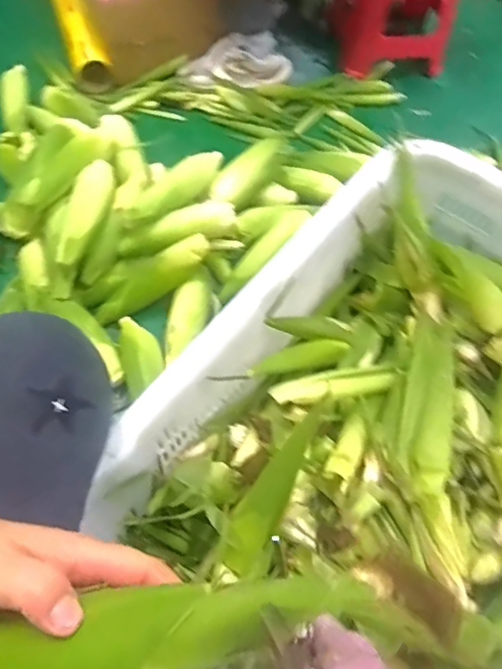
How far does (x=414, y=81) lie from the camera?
1346mm

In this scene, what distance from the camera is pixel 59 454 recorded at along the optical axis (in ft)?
1.335

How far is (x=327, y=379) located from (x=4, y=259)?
2.465 feet

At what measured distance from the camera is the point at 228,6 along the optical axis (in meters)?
1.243

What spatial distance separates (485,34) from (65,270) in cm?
140.4

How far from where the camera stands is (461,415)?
594mm

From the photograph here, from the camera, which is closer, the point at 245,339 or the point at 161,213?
the point at 245,339

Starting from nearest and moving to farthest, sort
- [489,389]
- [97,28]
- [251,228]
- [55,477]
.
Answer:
1. [55,477]
2. [489,389]
3. [251,228]
4. [97,28]

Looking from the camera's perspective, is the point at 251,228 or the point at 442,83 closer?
the point at 251,228

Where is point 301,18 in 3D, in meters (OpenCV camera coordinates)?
(0.142, -0.884, 1.421)

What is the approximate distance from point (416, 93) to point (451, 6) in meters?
0.200

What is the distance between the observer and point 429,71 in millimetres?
1330

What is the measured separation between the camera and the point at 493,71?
54.87 inches

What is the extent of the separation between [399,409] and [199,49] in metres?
1.135

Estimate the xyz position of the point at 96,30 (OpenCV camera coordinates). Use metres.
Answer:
(-0.380, -0.747, 1.247)

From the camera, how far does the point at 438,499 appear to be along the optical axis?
1.708 feet

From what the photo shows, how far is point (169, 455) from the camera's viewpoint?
616 millimetres

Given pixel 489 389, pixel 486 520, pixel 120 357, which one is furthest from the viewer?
pixel 120 357

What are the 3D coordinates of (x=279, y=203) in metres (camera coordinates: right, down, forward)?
(0.059, -0.270, 1.045)

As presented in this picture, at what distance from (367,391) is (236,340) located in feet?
0.566

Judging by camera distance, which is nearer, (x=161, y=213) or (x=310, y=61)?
(x=161, y=213)

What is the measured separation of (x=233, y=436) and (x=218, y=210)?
0.487 meters

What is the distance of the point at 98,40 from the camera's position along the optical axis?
4.131ft
